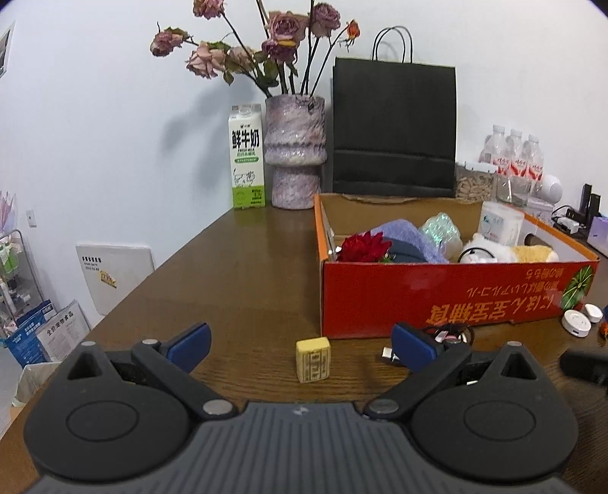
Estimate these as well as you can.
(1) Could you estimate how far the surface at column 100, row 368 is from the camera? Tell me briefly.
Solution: The surface at column 100, row 368 sits about 66 mm away.
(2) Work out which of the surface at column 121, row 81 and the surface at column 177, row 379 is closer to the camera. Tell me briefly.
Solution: That would be the surface at column 177, row 379.
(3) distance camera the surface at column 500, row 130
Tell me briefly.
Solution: Depth: 512 mm.
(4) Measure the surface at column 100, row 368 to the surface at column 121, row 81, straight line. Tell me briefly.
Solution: ~935 mm
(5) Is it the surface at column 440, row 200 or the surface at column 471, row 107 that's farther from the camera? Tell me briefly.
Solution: That's the surface at column 471, row 107.
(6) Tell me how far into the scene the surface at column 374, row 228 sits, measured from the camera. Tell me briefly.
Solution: Around 414 mm.
